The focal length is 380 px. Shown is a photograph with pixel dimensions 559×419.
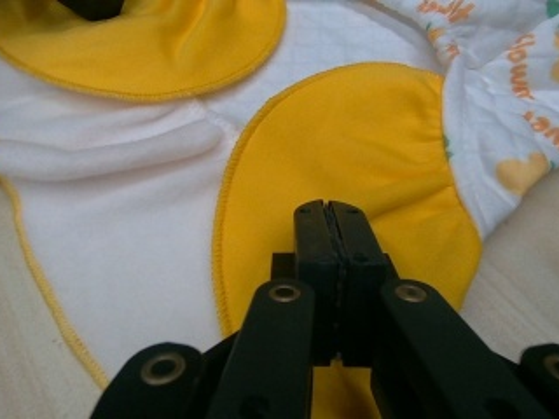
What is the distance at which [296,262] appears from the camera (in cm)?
7.8

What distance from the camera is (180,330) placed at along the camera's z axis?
0.358 feet

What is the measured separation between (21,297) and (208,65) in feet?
0.34

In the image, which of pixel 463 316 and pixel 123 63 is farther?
pixel 123 63

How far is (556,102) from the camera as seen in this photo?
13.3 centimetres

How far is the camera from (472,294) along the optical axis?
0.10m

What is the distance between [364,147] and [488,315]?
0.06 meters

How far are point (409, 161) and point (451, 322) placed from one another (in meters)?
0.06

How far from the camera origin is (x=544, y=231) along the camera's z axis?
11.5 cm

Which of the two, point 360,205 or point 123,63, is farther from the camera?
point 123,63

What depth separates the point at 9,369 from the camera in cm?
11.0

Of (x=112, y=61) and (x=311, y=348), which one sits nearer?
(x=311, y=348)

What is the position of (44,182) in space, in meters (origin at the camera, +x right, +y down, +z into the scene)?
(-0.083, -0.010, 0.136)

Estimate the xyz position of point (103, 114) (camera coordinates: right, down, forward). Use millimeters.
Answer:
(-67, -37, 148)

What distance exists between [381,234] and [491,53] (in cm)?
10.6

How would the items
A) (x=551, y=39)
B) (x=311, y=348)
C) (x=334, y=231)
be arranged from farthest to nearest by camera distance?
(x=551, y=39)
(x=334, y=231)
(x=311, y=348)

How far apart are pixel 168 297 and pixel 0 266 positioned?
2.33 inches

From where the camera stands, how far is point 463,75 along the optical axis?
0.443 feet

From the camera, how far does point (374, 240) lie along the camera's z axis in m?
0.08

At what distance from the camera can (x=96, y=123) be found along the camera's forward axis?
14.7 centimetres

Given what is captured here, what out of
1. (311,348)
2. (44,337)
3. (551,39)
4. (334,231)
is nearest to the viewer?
(311,348)

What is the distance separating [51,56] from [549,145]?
18.7 centimetres

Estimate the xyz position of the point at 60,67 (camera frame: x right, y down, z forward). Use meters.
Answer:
(-0.086, -0.056, 0.150)
